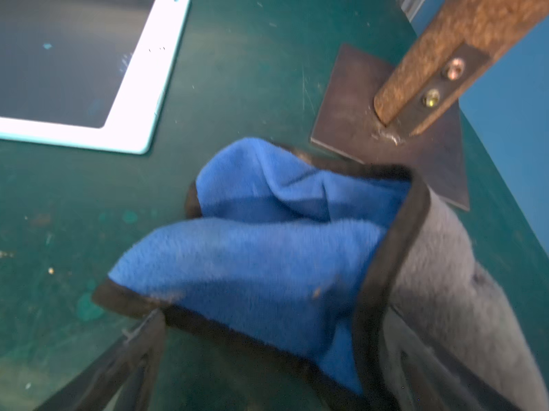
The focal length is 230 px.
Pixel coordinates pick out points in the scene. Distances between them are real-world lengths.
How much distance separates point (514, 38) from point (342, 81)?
0.432 ft

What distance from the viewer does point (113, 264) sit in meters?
0.129

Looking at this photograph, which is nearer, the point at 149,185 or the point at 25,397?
the point at 25,397

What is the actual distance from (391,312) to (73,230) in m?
0.167

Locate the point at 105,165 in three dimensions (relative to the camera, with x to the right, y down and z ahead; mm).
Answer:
(-112, -25, 149)

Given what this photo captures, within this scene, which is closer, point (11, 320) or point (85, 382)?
point (85, 382)

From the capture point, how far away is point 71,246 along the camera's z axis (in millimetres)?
128

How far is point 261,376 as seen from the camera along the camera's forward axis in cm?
12.6

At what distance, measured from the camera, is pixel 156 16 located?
0.212 metres

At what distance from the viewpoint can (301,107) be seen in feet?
0.692

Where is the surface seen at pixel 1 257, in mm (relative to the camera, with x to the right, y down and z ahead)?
(-142, 25, 119)

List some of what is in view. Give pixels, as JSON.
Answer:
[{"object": "cloth", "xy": [261, 256]}]

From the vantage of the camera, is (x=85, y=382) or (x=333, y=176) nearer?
(x=85, y=382)

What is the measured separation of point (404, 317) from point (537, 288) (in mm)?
193

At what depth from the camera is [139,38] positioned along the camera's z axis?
0.196 m

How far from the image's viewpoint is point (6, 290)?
0.374 feet

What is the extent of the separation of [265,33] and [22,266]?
0.886 feet

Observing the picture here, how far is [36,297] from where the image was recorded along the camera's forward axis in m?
0.116
